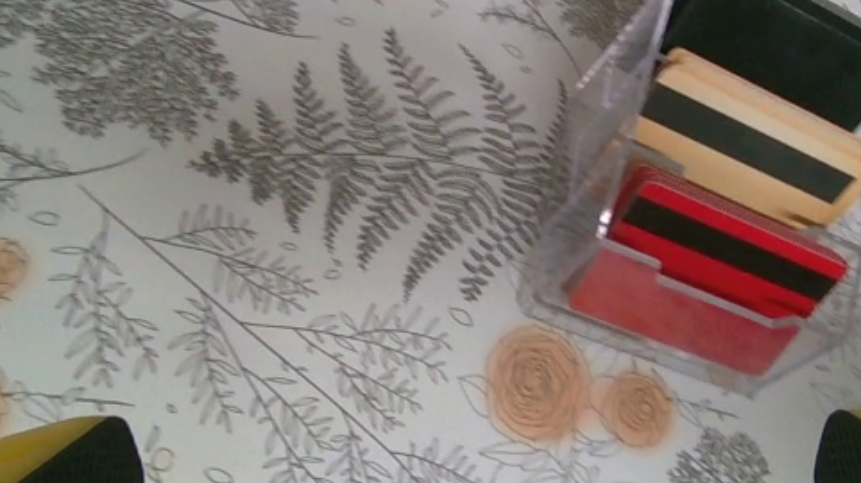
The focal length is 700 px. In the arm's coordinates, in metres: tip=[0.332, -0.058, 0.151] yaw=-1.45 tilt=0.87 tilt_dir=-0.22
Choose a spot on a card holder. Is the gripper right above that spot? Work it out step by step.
Card holder: at (745, 144)
Going straight down, the gripper lands at: (310, 447)
Error right in the picture: about 0.133 m
Error up in the picture: about 0.096 m
Picture right, in the arm's axes = (cos(yaw), sin(yaw)) = (cos(-1.45), sin(-1.45)) = (0.121, -0.993)
Picture up, in the arm's axes = (-sin(yaw), cos(yaw)) = (0.993, 0.121)
Move = error right * picture right + error up * picture up = 0.133 * (0.121, -0.993) + 0.096 * (0.993, 0.121) = (0.111, -0.120) m
New position = tip + move = (0.332, -0.058) + (0.111, -0.120) = (0.443, -0.178) m
Distance to move = sqrt(0.111^2 + (-0.120)^2) = 0.163 m
Lined up (within 0.02 m)? 0.163 >= 0.02, so no
